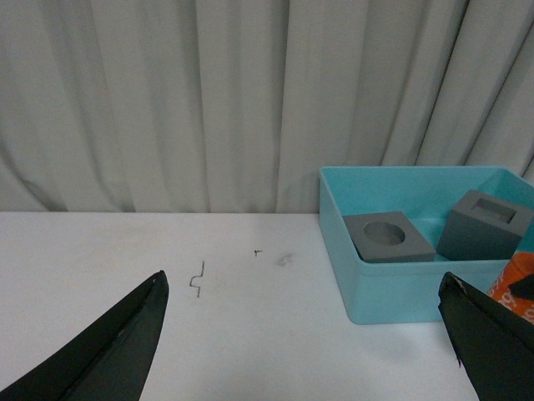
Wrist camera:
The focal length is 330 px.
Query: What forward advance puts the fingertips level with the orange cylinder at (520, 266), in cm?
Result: 12.2
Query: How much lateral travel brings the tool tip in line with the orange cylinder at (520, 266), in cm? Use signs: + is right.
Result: +18.9
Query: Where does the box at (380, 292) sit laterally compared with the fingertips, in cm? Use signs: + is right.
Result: +11.6
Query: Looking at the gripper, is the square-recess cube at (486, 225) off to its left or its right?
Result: right
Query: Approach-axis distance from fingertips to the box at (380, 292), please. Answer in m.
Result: 0.189
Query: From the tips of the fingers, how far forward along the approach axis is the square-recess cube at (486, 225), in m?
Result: 0.287
